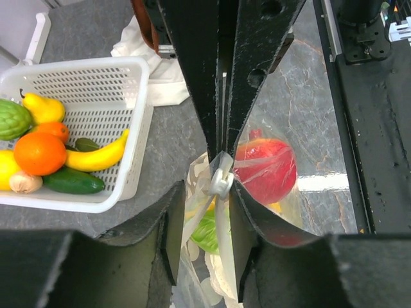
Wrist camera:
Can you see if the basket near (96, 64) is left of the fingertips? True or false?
true
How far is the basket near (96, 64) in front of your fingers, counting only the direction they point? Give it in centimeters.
around 32.7 cm
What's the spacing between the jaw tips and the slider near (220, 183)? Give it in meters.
around 0.016 m
